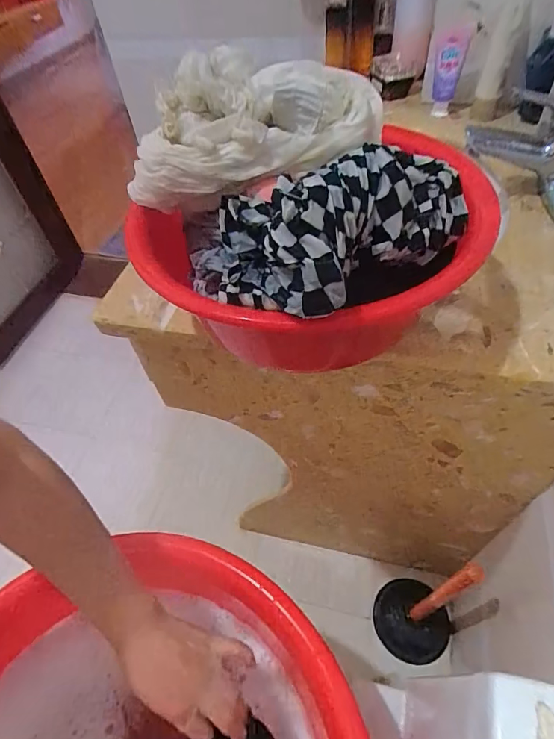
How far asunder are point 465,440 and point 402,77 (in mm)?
697

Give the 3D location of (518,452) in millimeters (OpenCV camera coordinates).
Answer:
(304, 105, 535)

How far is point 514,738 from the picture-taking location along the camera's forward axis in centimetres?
29.6

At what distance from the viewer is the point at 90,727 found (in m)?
0.511

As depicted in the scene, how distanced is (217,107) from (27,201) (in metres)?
1.597

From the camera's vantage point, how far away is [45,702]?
0.534 m

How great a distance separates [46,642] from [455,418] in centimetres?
61.8

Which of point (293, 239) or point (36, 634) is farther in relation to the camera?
point (36, 634)

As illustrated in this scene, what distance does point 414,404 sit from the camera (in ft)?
1.648

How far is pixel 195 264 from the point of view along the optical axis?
1.273ft

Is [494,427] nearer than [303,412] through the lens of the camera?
Yes

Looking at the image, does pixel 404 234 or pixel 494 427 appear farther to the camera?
pixel 494 427

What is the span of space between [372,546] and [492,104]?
3.010ft

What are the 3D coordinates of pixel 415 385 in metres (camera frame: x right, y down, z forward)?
(0.154, 0.018, 0.472)

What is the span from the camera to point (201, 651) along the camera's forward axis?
41.0 cm

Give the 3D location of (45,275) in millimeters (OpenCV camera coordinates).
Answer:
(-962, -389, 1761)

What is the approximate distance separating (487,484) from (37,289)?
1.806 meters

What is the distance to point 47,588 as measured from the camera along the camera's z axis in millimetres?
562

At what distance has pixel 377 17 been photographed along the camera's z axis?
0.862m

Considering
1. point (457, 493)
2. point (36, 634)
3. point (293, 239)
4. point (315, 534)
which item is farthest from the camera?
point (315, 534)

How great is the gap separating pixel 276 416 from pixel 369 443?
0.450ft

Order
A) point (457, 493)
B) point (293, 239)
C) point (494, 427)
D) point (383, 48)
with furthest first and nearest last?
1. point (383, 48)
2. point (457, 493)
3. point (494, 427)
4. point (293, 239)

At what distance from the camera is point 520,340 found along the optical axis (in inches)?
16.36
